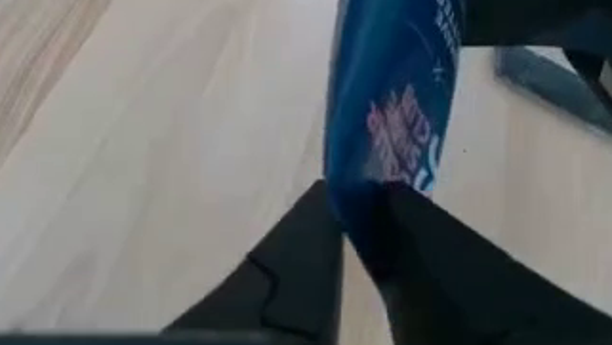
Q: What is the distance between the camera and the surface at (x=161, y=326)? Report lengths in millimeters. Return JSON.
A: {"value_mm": 199}
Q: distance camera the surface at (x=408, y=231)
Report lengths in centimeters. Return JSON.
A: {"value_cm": 8.7}
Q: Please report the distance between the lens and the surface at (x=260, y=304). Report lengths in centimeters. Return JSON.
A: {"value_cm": 6.6}
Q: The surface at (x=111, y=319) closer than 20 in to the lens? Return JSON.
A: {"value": true}
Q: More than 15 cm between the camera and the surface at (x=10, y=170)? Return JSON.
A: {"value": true}
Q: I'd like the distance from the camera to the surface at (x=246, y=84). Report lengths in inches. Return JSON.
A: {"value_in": 9.8}
